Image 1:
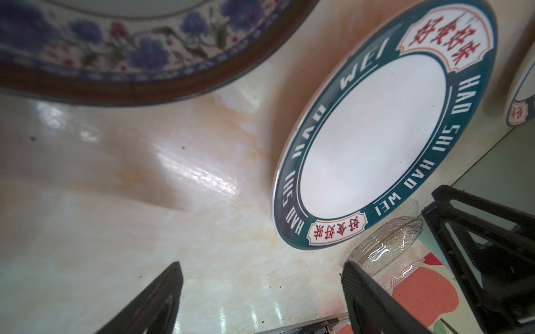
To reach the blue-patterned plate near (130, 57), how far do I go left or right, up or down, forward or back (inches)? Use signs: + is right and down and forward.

-1.6, -3.5, 0.2

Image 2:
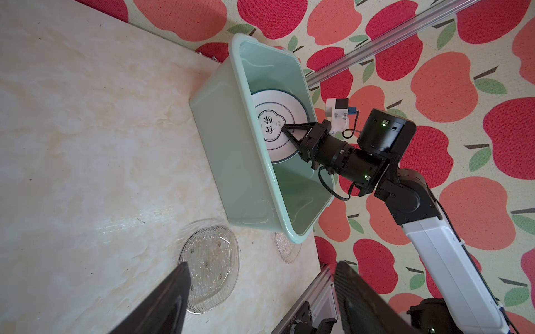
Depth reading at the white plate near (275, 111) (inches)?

18.3

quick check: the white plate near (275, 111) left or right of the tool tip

right

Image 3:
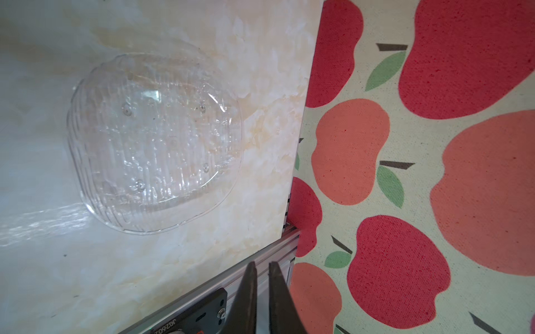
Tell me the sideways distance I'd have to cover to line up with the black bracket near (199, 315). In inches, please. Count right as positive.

-3.3

